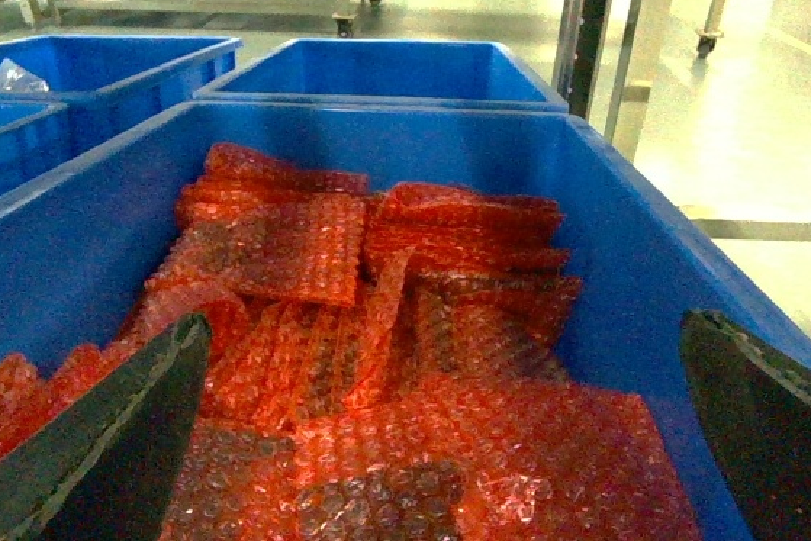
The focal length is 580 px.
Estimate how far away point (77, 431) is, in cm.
6.9
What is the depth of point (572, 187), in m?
0.441
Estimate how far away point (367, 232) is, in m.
0.423
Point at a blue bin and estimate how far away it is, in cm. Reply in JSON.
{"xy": [312, 70], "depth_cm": 94.3}
